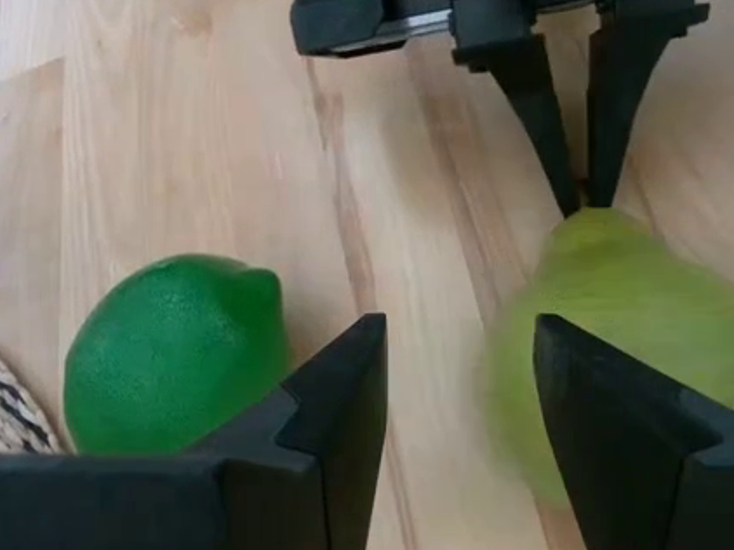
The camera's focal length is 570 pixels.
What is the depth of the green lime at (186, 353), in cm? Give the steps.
Real size ≈ 7.3 cm
Edges: (66, 359), (290, 348)
Apparent size = sqrt((290 - 66)^2 + (359 - 348)^2) = 224 px
Distance = focal length * real size / apparent size = 570 * 7.3 / 224 = 18.6 cm
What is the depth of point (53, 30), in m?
0.33
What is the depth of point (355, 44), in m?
0.19
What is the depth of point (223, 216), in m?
0.26
